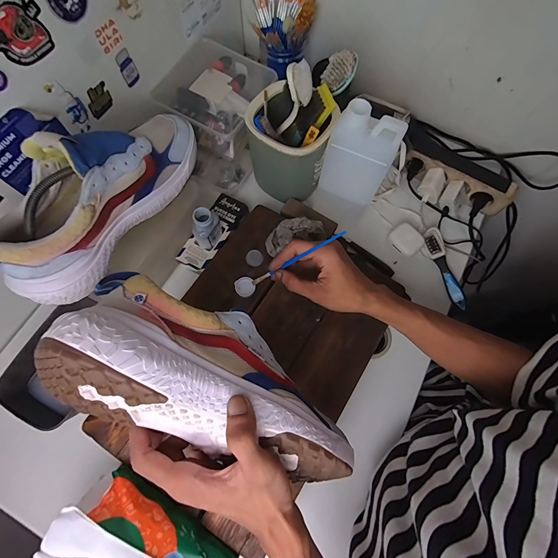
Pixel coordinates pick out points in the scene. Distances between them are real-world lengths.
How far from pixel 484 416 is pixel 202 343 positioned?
0.300m

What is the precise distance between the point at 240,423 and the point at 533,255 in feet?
3.543

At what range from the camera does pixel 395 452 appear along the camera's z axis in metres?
0.372

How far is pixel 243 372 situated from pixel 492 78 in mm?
618

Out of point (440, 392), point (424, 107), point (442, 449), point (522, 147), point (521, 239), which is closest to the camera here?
point (442, 449)

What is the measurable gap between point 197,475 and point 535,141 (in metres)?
0.928

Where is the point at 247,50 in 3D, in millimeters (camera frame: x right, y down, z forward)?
(-70, -506, 672)

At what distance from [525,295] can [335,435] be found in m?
1.053

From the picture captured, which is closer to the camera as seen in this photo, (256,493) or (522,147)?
(256,493)

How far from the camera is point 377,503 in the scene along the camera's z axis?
33.9cm

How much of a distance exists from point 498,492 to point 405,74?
654 mm

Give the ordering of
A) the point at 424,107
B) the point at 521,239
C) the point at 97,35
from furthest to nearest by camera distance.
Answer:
the point at 521,239 → the point at 424,107 → the point at 97,35

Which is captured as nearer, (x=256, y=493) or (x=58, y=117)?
(x=256, y=493)

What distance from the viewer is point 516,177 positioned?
0.590 meters

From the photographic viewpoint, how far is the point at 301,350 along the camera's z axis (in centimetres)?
43.4

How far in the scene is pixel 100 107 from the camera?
43.0cm

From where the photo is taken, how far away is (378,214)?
0.550 meters

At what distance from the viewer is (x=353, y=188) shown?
1.450 feet

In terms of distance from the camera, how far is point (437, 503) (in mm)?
277

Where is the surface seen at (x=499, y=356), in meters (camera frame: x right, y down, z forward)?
(0.275, 0.097, 0.366)

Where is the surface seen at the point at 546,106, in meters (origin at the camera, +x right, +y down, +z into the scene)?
(0.544, -0.351, 0.600)

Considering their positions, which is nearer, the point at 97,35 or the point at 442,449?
the point at 442,449

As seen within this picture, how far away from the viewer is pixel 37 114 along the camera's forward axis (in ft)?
1.167
